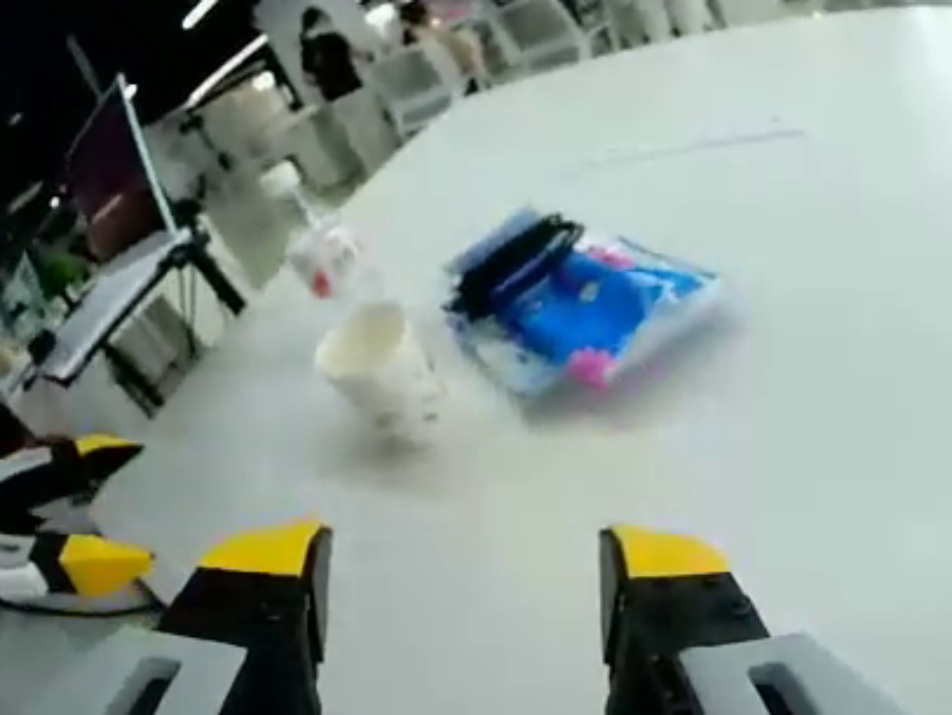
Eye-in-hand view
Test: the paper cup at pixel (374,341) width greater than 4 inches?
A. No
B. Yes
A. No
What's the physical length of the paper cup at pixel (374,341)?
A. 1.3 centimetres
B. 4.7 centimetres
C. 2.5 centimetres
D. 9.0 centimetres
D. 9.0 centimetres
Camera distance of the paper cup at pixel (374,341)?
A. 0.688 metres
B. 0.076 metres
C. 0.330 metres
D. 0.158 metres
C. 0.330 metres
